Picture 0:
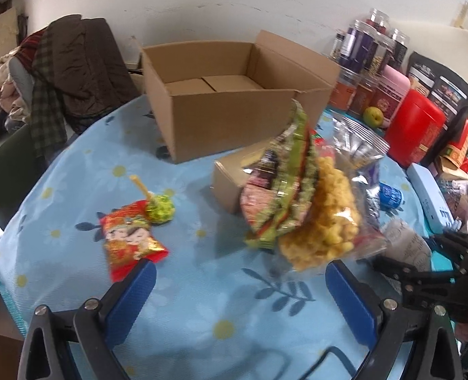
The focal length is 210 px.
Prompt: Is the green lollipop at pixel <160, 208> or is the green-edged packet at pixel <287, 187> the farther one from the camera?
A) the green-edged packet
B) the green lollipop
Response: B) the green lollipop

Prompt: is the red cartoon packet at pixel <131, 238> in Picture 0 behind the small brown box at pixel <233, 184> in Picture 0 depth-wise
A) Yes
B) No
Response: B) No

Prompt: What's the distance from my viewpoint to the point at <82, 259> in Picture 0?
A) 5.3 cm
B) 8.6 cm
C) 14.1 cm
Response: C) 14.1 cm

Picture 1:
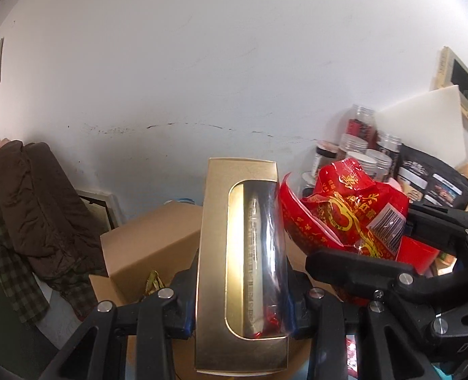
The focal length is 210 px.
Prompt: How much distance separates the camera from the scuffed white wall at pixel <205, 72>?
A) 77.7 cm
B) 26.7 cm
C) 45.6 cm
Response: C) 45.6 cm

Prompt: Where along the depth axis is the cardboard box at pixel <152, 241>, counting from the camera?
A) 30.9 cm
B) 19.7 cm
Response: A) 30.9 cm

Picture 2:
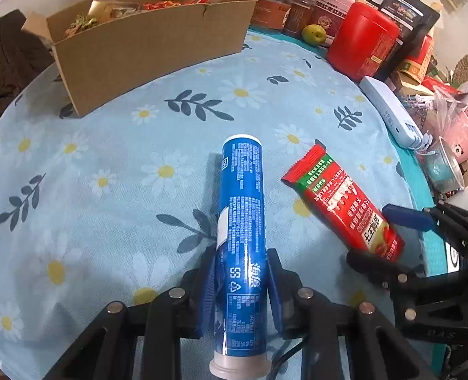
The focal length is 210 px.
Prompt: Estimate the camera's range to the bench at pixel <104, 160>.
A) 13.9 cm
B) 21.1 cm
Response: A) 13.9 cm

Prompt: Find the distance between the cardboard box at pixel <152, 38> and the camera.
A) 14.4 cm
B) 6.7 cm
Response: A) 14.4 cm

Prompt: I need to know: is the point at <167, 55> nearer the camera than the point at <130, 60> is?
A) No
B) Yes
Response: A) No

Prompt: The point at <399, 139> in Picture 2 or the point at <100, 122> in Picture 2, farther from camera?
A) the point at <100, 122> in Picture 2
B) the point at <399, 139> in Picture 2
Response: B) the point at <399, 139> in Picture 2

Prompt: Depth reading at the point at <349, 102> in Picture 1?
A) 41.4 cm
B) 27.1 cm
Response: A) 41.4 cm

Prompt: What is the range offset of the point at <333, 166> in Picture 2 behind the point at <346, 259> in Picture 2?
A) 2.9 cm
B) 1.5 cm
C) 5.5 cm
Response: A) 2.9 cm

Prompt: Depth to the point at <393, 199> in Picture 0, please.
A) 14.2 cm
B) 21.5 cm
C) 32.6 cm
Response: B) 21.5 cm

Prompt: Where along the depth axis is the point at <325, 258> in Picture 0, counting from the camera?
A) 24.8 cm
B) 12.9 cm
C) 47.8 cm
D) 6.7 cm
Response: B) 12.9 cm

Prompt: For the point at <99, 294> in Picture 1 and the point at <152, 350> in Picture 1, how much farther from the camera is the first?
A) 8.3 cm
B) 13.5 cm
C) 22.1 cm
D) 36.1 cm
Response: B) 13.5 cm

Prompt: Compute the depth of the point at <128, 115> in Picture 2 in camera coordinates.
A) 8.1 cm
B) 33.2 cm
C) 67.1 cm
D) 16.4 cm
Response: D) 16.4 cm

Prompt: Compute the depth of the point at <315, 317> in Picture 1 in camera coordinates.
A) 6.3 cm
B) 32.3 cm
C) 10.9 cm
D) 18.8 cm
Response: A) 6.3 cm

